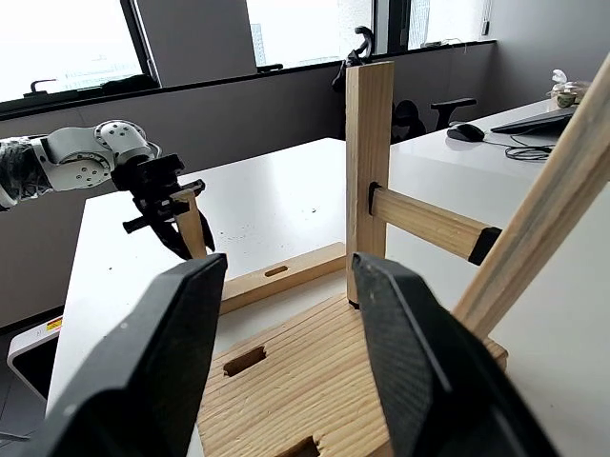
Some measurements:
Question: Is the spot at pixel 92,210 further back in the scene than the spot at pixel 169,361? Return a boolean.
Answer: true

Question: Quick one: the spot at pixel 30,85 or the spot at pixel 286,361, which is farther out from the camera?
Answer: Probably the spot at pixel 30,85.

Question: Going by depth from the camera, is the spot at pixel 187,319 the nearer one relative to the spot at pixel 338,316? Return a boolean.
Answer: true

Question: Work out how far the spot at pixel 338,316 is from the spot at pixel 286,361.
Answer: Approximately 6.5 cm.

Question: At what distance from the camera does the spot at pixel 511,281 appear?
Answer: Around 15.9 cm.

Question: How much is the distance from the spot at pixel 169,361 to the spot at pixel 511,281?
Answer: About 17.4 cm apart.

